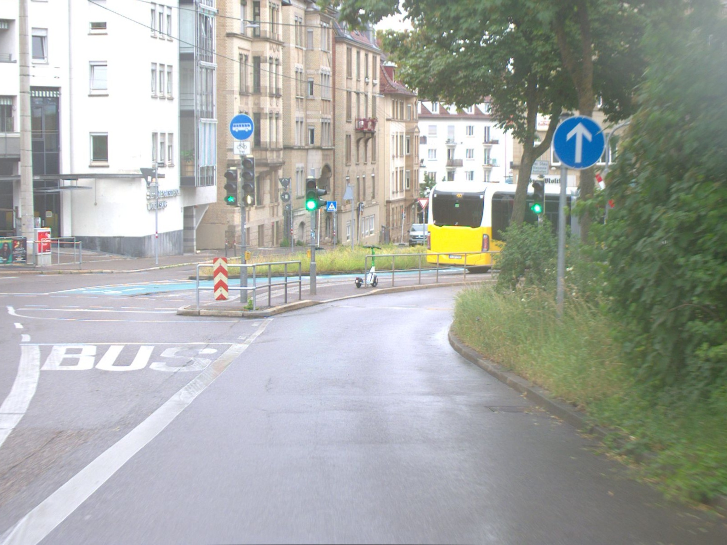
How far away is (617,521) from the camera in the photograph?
343 inches

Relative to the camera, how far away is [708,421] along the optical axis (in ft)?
34.1

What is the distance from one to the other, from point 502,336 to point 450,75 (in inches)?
363

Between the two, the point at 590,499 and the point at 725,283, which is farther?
the point at 725,283

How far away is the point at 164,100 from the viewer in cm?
7187

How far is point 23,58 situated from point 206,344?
47749 mm

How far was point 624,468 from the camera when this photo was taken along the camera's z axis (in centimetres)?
1085

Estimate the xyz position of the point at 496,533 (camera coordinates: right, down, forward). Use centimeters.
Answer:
(71, 139, 835)

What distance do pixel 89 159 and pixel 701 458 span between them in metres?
63.6

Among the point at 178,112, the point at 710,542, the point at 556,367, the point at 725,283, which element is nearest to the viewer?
the point at 710,542

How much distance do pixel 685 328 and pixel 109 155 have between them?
6666cm

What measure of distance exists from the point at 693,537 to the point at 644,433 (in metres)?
3.43

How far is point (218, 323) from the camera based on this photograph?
27.8 meters

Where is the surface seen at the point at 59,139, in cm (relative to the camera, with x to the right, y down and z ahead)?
(-1385, -602, 7068)

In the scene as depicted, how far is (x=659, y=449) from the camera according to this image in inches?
430

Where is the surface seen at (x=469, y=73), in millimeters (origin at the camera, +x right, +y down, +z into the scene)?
(1907, -3546, 27966)

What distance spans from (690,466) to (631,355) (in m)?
4.31

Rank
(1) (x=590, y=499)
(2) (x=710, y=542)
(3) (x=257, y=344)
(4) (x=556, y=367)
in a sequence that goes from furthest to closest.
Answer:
(3) (x=257, y=344) → (4) (x=556, y=367) → (1) (x=590, y=499) → (2) (x=710, y=542)

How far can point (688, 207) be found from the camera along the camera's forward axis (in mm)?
11748

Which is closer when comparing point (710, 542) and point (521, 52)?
point (710, 542)

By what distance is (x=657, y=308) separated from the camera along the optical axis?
13.4 meters

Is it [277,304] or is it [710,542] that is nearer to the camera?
[710,542]

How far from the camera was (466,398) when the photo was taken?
15743mm
